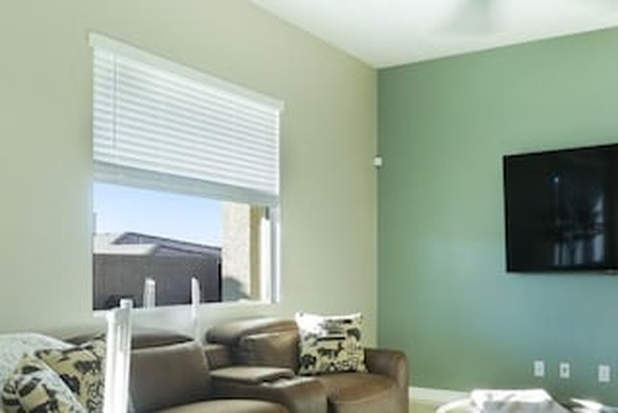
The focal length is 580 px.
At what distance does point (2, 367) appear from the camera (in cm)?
236

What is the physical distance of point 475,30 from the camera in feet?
14.7

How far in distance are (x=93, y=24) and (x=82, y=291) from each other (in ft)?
4.70

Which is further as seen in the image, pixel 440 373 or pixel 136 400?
pixel 440 373

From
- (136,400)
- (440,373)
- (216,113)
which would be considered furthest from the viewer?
(440,373)

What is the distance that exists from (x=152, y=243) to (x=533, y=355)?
3002 millimetres

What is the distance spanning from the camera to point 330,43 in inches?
198

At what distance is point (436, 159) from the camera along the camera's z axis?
513cm

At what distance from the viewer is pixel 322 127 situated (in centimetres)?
492

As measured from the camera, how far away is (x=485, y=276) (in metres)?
4.72

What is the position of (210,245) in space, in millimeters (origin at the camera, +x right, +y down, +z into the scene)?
(-642, 280, 4048)

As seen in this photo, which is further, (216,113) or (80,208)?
(216,113)

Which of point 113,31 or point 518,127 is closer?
point 113,31

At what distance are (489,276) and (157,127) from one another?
2.81 m

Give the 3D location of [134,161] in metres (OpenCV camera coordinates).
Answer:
(-0.97, -0.23, 3.58)

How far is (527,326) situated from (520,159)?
1369mm

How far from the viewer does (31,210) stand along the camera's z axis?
3097 mm

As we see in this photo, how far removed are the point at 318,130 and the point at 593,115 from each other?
2.20 m

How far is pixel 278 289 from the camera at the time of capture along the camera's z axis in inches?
172

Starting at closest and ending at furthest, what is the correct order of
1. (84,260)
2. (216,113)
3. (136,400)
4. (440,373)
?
(136,400)
(84,260)
(216,113)
(440,373)

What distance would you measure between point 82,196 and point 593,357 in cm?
366

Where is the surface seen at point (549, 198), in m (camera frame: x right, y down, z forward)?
(1.90, -0.06, 4.35)

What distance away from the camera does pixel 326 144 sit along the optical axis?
4939 millimetres
